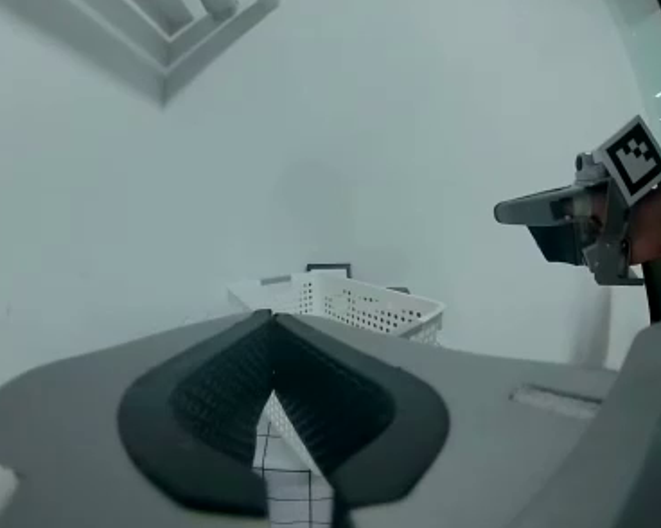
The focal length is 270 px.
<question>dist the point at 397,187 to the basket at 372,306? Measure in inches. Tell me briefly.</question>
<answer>It's about 21.1 in.</answer>
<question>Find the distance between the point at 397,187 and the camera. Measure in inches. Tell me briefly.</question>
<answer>37.6 in from the camera.</answer>
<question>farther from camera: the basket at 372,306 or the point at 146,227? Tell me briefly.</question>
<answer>The point at 146,227 sits farther back.</answer>
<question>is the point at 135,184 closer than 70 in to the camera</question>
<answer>yep</answer>
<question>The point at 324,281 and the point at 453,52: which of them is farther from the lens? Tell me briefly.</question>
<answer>the point at 453,52</answer>
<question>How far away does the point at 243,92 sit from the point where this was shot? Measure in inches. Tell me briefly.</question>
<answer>Maybe 34.0 in.</answer>
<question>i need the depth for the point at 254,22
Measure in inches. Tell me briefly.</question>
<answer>Approximately 31.3 in.</answer>
